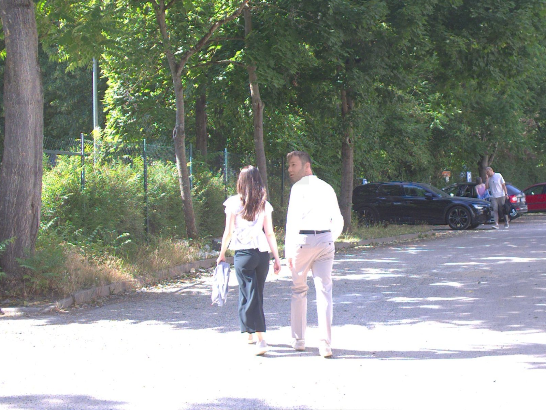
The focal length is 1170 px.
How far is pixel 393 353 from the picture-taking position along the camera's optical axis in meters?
10.6

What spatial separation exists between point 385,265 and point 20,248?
7.53 meters

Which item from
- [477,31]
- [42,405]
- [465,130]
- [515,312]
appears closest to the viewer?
[42,405]

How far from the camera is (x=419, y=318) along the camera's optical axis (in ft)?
41.9

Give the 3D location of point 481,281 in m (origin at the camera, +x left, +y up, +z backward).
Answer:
(-2.98, -1.08, -16.66)

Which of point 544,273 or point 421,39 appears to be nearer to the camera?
point 544,273

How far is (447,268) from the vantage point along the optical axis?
18.7 m

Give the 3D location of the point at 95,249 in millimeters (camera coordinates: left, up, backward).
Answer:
(2355, -588, -15499)

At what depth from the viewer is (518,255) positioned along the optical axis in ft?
69.8

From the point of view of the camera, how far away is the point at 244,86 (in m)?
27.5

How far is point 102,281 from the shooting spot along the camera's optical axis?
15.0 metres

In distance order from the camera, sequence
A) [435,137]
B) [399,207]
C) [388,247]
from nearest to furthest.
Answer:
1. [388,247]
2. [399,207]
3. [435,137]

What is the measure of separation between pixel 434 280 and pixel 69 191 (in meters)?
5.41

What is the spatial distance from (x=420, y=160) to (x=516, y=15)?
16.4m

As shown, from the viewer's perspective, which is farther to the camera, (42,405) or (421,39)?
(421,39)

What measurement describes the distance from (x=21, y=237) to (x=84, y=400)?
6.16 metres

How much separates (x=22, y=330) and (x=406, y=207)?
24.2m

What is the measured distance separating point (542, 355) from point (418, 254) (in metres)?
12.3

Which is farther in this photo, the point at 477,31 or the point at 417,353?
the point at 477,31

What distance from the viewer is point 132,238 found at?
1761 cm

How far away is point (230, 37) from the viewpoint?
23.8 meters

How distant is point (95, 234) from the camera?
678 inches

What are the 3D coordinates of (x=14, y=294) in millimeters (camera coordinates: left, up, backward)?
(3074, -1052, -13933)
